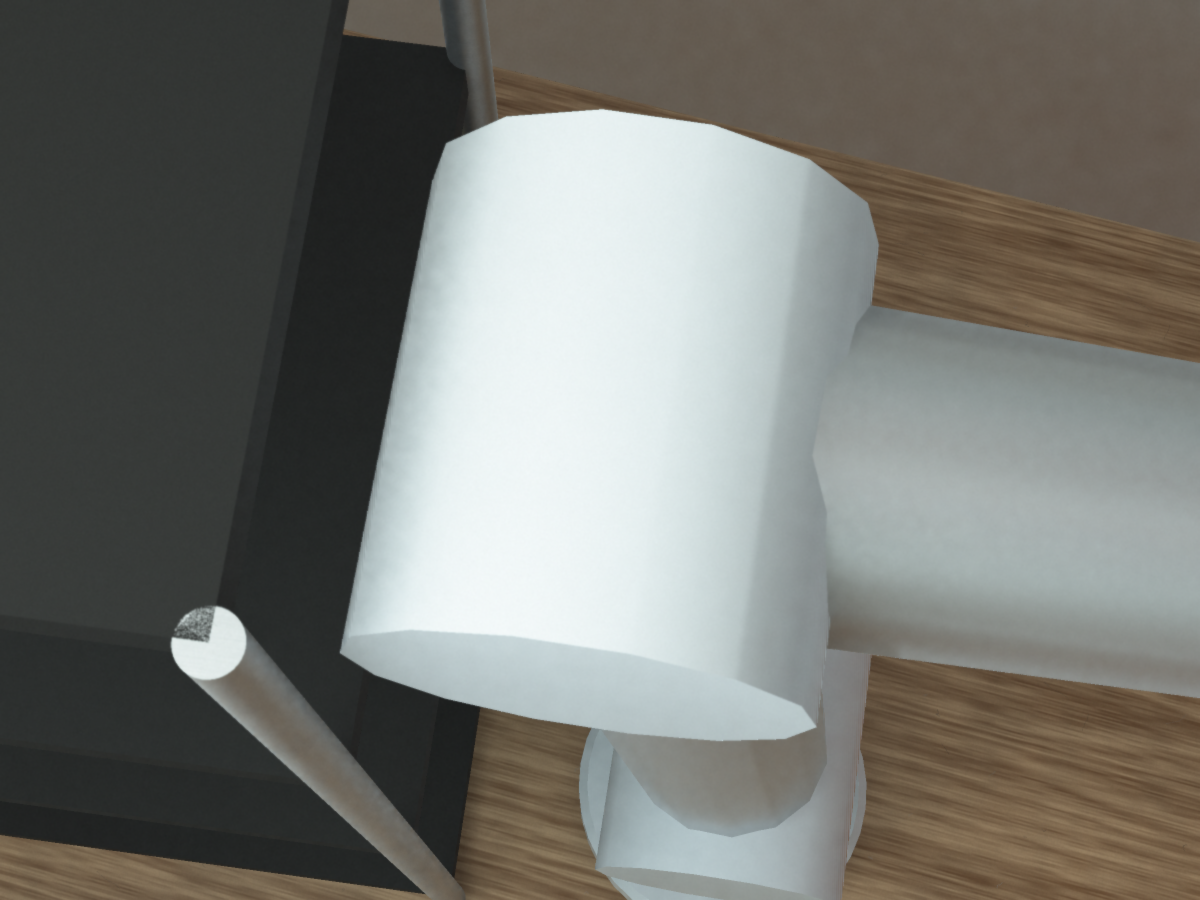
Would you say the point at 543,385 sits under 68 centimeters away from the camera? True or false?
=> true
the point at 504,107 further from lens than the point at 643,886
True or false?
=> true
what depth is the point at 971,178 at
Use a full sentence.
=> The point at 971,178 lies at roughly 162.8 centimeters from the camera.
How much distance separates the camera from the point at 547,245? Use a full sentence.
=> The z-distance from the camera to the point at 547,245 is 41.8 centimeters.
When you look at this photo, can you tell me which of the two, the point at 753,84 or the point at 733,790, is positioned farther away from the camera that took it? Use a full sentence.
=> Looking at the point at 753,84 and the point at 733,790, the one further back is the point at 753,84.
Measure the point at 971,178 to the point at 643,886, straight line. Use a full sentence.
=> The actual distance between the point at 971,178 and the point at 643,886 is close to 84.0 centimeters.
